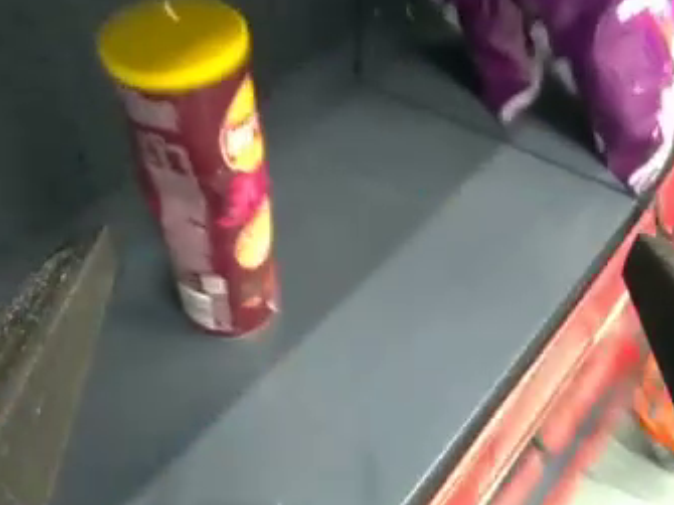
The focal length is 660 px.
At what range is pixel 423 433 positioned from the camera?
1.254ft

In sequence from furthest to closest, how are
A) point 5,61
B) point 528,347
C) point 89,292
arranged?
1. point 528,347
2. point 5,61
3. point 89,292

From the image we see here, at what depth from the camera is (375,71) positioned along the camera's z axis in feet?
2.076

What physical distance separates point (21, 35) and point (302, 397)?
0.249 m

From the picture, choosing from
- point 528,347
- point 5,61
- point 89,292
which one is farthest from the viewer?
point 528,347

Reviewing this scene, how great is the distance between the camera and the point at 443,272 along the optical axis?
0.478 metres

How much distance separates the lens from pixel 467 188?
545 mm

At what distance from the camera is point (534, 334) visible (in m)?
0.445

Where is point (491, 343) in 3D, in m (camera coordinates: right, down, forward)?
(0.102, 0.061, 0.436)

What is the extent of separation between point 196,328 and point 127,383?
0.057 metres

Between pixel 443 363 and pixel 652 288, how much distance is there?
310 mm

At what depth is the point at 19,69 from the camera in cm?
34.4

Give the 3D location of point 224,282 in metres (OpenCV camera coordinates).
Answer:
(-0.068, 0.019, 0.390)

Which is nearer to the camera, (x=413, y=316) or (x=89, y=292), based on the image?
(x=89, y=292)

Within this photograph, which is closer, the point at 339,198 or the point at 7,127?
the point at 7,127

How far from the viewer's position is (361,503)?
0.344m

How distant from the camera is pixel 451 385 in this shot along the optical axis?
410 mm

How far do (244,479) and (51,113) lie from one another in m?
0.234

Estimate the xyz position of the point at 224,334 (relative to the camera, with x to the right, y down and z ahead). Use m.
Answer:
(-0.073, 0.053, 0.413)

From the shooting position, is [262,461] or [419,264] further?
[419,264]

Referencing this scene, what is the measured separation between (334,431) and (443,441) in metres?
0.065

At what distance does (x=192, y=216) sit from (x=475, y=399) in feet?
0.672

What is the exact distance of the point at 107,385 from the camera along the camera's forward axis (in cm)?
37.9
